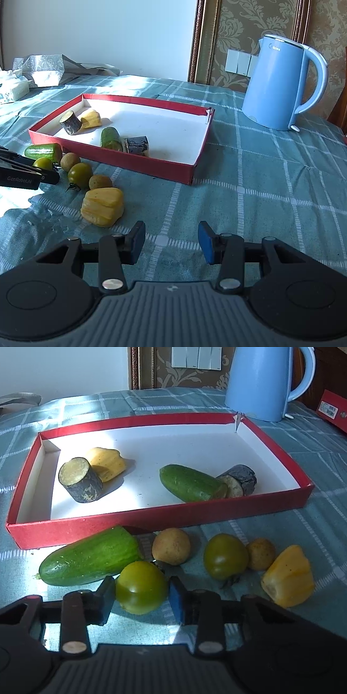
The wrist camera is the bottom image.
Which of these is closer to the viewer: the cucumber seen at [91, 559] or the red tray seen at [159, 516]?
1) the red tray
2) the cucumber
2
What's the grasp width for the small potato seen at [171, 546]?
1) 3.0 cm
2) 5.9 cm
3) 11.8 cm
1
